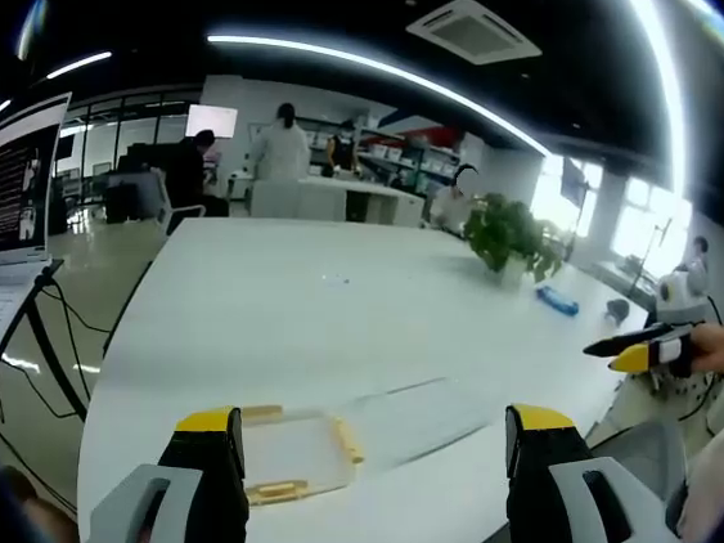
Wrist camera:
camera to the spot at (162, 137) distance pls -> Around 3.63 m.
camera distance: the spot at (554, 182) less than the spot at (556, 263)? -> No.
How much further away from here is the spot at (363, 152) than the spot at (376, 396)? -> Around 4.74 m.
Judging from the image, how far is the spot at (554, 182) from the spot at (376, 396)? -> Around 5.85 m.
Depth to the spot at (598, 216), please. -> Around 3.46 m.
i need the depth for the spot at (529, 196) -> Around 4.81 m.
